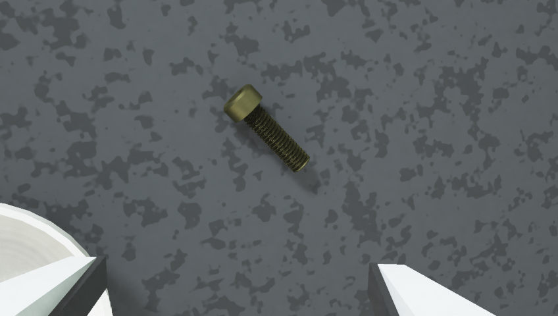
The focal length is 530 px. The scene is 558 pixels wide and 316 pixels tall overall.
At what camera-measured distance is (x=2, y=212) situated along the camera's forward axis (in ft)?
0.69

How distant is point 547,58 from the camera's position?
0.997 feet

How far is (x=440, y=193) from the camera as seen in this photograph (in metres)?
0.30

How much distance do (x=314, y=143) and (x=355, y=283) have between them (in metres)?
0.08

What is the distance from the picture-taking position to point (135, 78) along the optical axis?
25.6cm

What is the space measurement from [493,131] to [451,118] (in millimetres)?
28

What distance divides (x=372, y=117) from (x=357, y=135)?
0.041ft

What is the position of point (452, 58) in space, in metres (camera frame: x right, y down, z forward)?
(0.095, -0.054, 0.291)

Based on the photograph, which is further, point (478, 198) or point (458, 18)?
point (478, 198)

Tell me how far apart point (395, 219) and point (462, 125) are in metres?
0.07

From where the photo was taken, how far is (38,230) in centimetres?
24.2

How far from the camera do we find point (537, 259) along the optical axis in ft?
1.06

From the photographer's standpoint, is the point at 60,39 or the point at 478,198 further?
the point at 478,198

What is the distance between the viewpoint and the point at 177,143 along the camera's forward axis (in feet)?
0.87

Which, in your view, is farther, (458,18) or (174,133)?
(458,18)

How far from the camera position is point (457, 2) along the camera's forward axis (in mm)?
286

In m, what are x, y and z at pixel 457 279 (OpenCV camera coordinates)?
(0.105, 0.071, 0.314)
